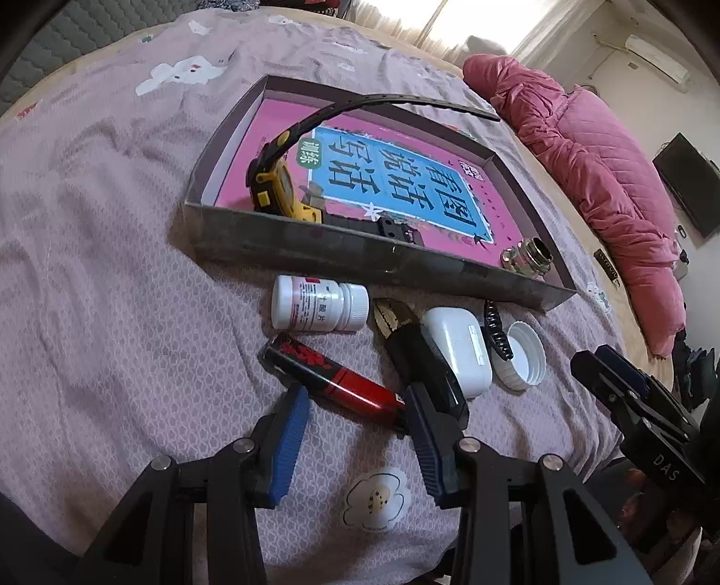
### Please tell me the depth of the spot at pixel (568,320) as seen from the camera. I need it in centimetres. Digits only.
24.3

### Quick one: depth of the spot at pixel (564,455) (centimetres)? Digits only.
15.7

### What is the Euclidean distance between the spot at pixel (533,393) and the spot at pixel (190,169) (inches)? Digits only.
11.7

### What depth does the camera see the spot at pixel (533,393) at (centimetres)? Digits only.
18.1

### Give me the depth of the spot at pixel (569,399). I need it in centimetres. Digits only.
19.3

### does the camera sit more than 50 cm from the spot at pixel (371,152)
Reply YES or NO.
NO.

